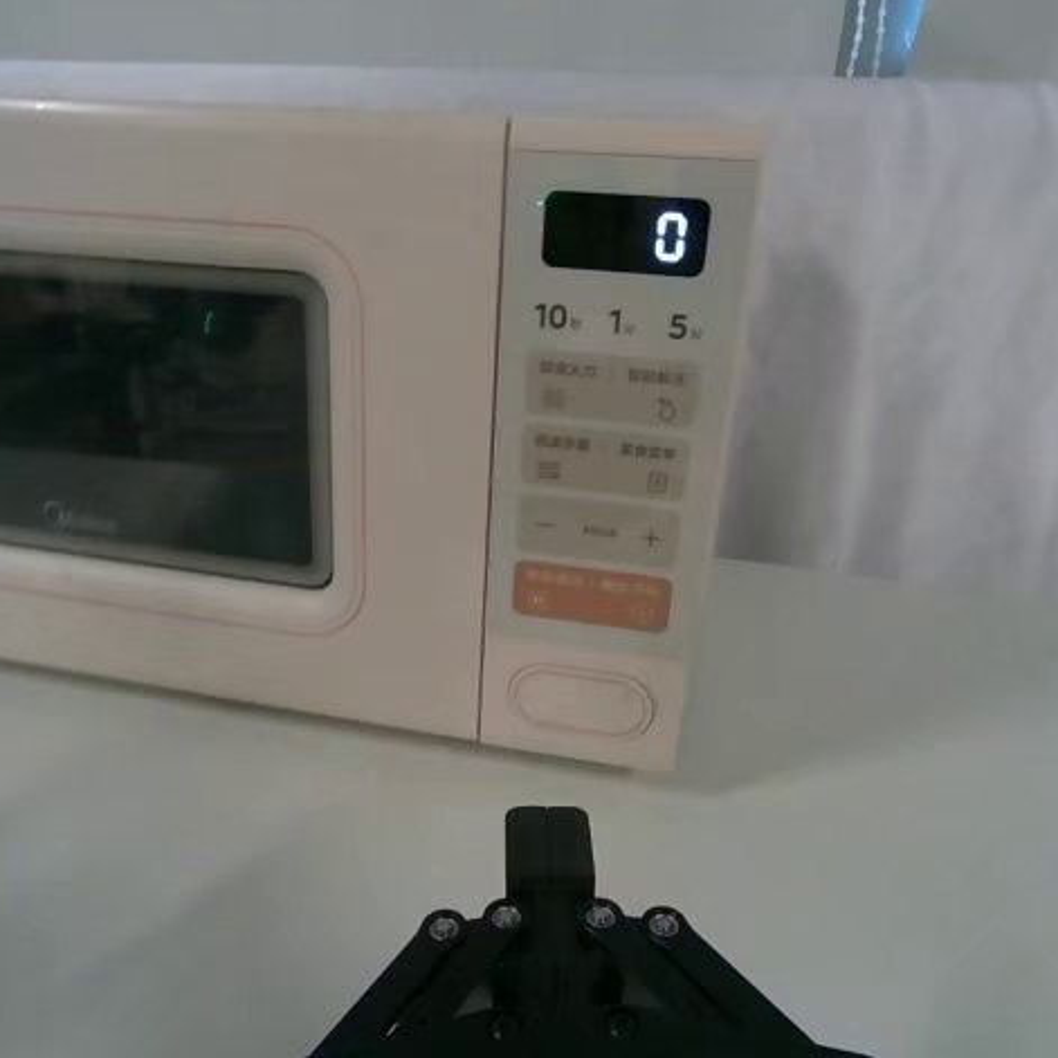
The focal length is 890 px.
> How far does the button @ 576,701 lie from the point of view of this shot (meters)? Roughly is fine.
0.35
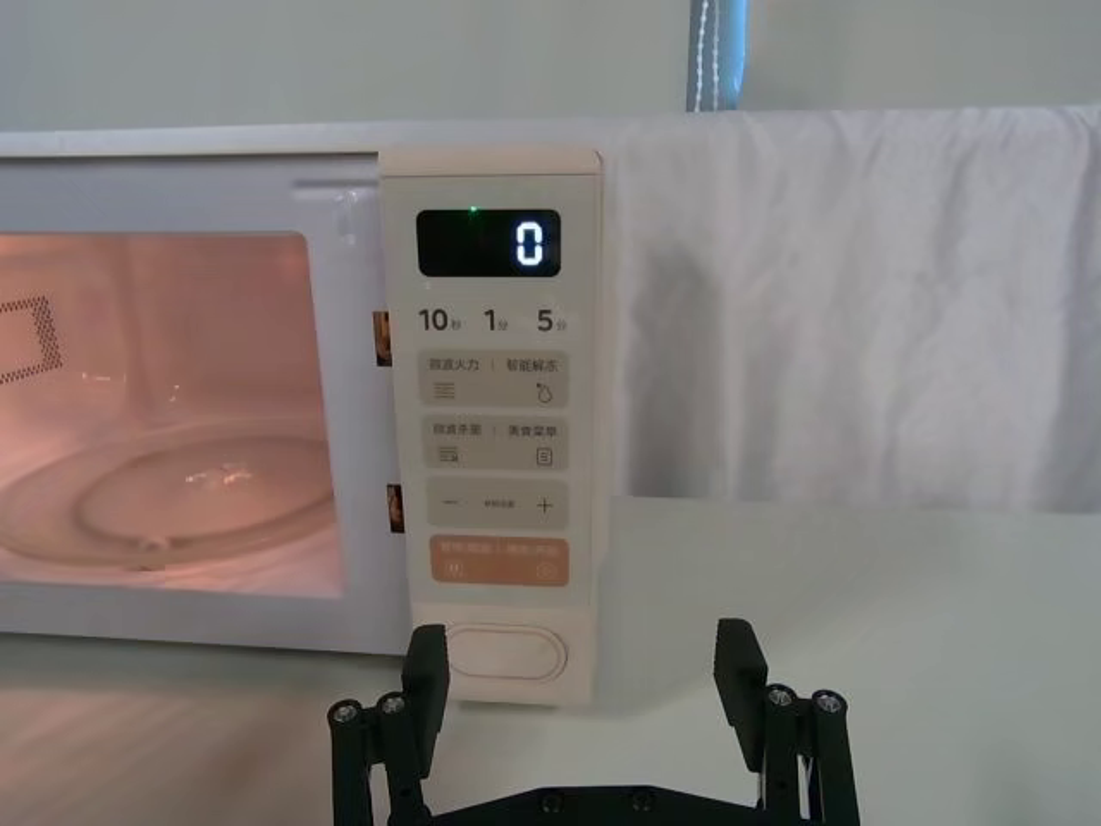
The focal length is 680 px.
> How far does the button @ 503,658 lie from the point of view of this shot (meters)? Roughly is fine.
0.30
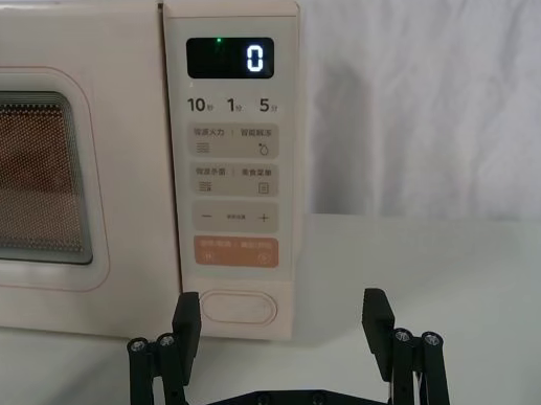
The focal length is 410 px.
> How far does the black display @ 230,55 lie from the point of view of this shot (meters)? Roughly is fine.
0.25
